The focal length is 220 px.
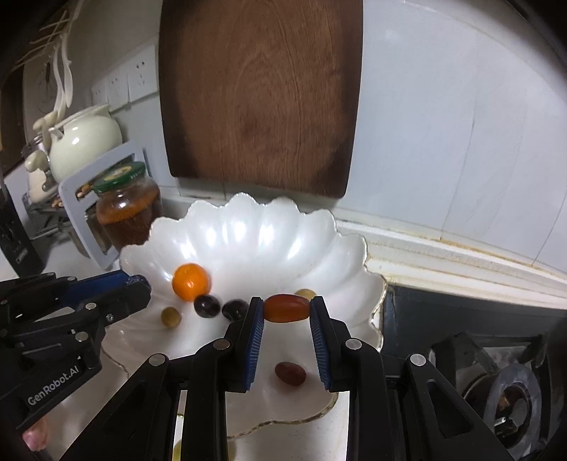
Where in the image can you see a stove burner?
(510, 401)

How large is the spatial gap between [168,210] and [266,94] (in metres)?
0.291

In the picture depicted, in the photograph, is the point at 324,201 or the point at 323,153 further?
the point at 324,201

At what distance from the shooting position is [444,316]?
214 millimetres

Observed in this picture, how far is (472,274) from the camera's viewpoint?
0.258 m

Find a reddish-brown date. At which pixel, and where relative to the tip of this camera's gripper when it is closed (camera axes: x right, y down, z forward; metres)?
(287,307), offset (-0.001, -0.001, -0.010)

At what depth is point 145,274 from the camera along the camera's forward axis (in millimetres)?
223

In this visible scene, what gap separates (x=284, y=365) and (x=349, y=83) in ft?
0.869

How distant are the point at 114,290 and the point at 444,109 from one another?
0.339m

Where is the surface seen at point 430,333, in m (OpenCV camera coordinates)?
(0.169, 0.105, 0.199)

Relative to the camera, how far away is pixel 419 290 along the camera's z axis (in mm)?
249

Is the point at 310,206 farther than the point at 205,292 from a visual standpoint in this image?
Yes

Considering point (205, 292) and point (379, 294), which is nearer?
point (379, 294)

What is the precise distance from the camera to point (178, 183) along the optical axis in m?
0.351

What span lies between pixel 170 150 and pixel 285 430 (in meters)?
0.374

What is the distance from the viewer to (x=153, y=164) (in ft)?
1.113

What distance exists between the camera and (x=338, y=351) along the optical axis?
76 millimetres

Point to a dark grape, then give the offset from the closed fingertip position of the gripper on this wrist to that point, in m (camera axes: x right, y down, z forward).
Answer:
(206, 306), offset (-0.083, 0.027, 0.078)

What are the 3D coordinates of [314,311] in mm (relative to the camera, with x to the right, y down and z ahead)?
(14, 34, 105)

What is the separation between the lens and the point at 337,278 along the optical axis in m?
0.240

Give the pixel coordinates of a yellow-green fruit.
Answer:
[177, 452]
